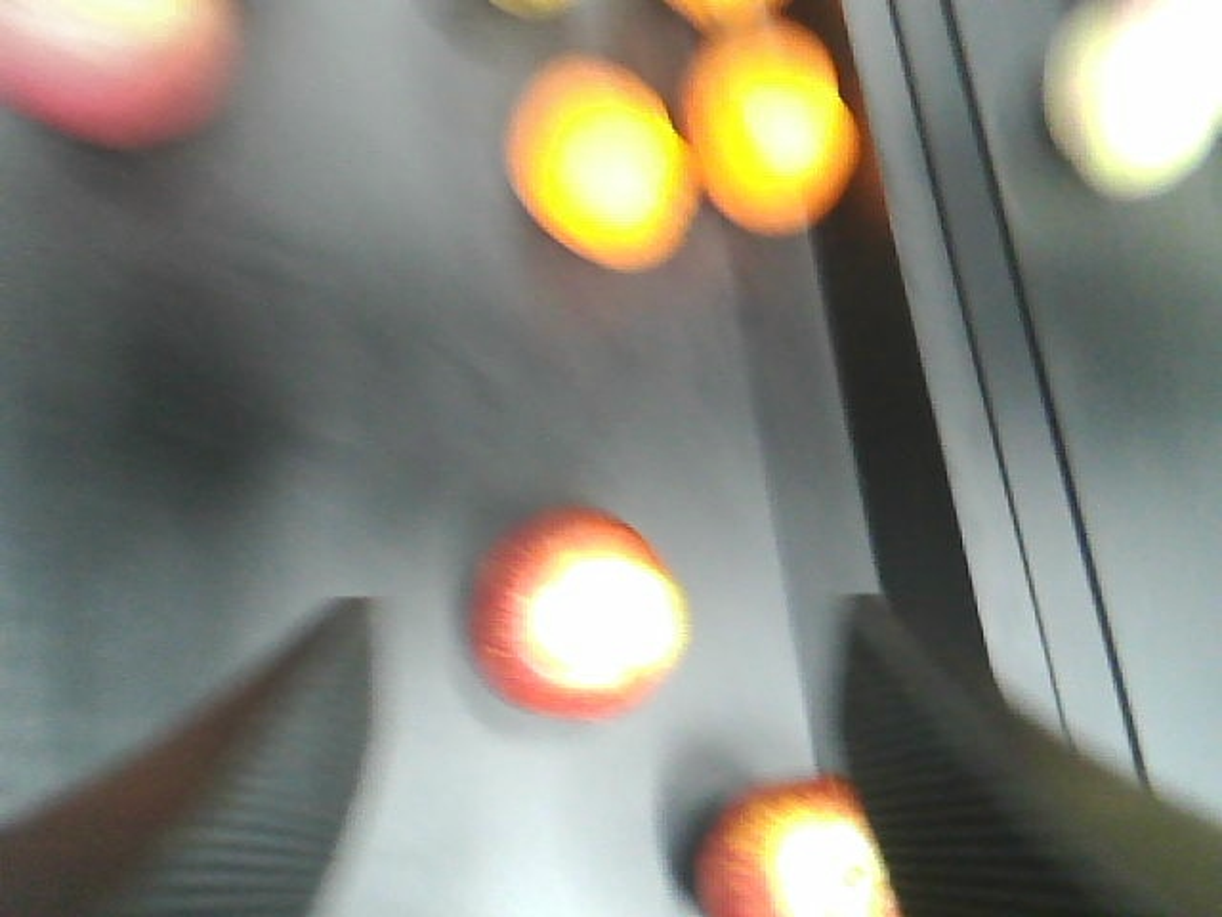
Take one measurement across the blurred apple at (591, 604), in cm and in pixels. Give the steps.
Real size: about 7.4 cm
Edges: (487, 681), (657, 557)
Apparent size = sqrt((657 - 487)^2 + (681 - 557)^2) = 210 px
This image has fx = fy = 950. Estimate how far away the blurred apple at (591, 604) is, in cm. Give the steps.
Depth = focal length * real size / apparent size = 950 * 7.4 / 210 = 33.5 cm
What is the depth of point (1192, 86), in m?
0.48
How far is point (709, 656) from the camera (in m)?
0.41
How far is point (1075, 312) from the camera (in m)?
0.44
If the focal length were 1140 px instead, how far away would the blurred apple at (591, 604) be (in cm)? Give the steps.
Depth = focal length * real size / apparent size = 1140 * 7.4 / 210 = 40.2 cm
